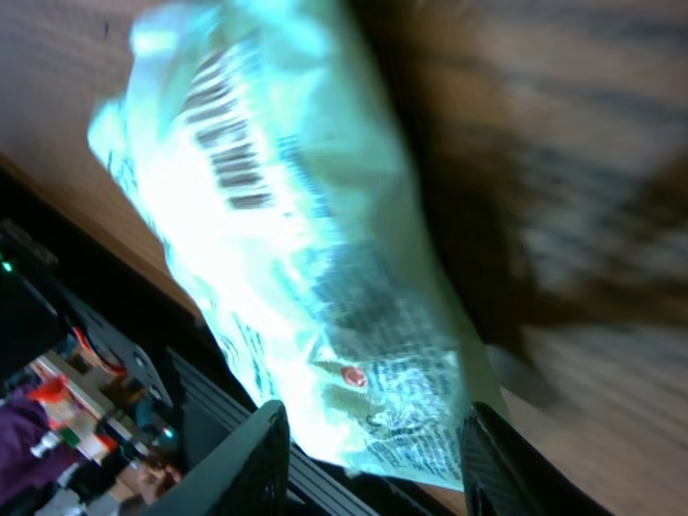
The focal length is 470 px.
> For this image, determine the depth of the surface at (618,244). No need to be exact. Reply in plain English.
Depth: 8 cm.
> What is the distance between the camera and the surface at (227,394)? No need to be exact. Reply in plain English.
Somewhere near 21 cm.
> How far apart, point to point, are the surface at (513,98) and the surface at (164,285)? No need to be exact. Reply in plain English.
It's about 21 cm.
> I want to know how far the surface at (423,91) is from the camera. No need to be exact. Reply in plain English.
About 8 cm.
> How far away from the viewer does the surface at (513,98) sit? No need to be exact. Reply in plain English.
7 cm.
> Distance of the surface at (321,220) from the lens? No need to be exact. Reply in plain English.
Approximately 8 cm.
> What's the 3D distance the surface at (615,191) to the surface at (423,91)? No need to be exact. Reply in plain English.
Best guess: 4 cm.
